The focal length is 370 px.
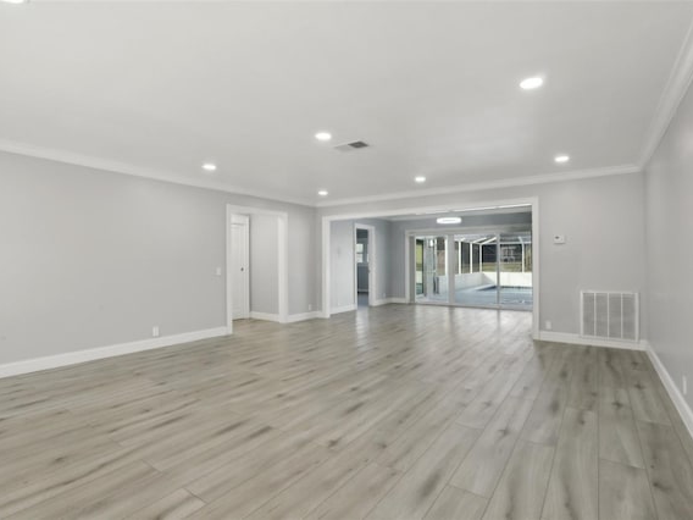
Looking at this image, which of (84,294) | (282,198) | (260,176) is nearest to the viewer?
(84,294)

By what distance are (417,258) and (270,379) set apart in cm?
779

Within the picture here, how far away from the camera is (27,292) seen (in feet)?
14.0

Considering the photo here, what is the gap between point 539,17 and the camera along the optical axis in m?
2.04

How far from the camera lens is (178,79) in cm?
272

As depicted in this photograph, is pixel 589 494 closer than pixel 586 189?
Yes

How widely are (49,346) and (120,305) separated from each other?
88 centimetres

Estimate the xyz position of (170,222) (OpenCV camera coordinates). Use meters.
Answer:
(-2.71, -0.57, 5.67)

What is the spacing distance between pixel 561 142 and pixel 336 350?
386 centimetres

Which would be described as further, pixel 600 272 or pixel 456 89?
pixel 600 272

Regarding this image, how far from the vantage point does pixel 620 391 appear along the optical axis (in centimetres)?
356

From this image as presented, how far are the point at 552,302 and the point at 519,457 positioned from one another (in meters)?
3.97

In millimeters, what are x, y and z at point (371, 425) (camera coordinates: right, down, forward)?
(196, 1289, 2867)

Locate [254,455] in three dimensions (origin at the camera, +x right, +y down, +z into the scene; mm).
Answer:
(-605, 1288, 2422)

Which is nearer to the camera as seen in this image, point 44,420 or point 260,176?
point 44,420

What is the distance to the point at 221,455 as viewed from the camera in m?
2.42

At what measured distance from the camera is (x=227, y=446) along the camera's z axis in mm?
2556

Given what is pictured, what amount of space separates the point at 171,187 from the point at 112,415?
364cm

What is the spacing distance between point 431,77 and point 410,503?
8.95 ft

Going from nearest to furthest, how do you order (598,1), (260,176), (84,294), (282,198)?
(598,1) < (84,294) < (260,176) < (282,198)

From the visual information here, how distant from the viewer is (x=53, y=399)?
136 inches

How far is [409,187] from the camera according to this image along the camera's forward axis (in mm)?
6586

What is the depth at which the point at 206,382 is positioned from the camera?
12.8 ft
